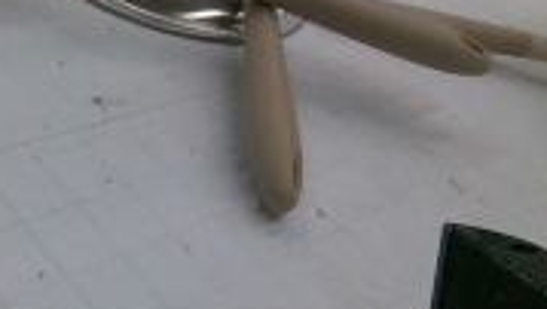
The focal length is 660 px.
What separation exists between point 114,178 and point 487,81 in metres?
0.24

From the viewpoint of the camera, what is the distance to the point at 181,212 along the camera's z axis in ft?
0.69

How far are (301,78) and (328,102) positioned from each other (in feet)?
0.06

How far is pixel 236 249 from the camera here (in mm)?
205

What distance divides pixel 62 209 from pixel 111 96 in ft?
0.22

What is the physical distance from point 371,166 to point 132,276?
124 mm

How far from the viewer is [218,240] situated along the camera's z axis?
205 mm

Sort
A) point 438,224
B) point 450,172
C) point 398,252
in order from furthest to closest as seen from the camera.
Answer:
point 450,172 → point 438,224 → point 398,252

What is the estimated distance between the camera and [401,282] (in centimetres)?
22.4

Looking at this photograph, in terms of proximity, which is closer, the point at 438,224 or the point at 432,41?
the point at 438,224

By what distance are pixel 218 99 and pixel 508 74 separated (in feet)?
0.66

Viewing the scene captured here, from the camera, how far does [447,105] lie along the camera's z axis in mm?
345

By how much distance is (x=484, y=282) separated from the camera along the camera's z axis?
0.10 metres

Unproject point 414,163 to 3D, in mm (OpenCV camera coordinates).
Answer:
(55, 5, 288)

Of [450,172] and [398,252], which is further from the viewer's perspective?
[450,172]

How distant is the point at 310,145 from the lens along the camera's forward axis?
269 millimetres

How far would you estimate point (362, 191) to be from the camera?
258 millimetres

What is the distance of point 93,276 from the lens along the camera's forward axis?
0.17 metres

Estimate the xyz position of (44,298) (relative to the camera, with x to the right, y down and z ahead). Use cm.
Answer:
(-5.8, 3.7, 16.1)

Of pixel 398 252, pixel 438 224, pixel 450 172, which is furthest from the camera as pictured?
pixel 450 172

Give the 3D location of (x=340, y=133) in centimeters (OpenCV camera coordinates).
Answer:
(2.6, -0.8, 28.6)

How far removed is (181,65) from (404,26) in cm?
9.2
